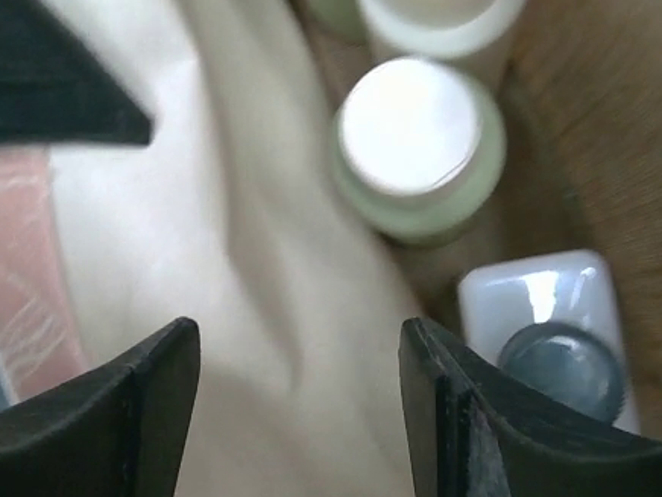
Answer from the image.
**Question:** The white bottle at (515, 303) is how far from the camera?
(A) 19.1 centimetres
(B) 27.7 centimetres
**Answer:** A

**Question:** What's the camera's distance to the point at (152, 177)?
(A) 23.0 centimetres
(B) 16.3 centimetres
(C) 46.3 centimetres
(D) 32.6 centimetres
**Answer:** A

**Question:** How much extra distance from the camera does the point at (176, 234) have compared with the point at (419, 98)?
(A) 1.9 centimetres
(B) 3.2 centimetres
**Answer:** B

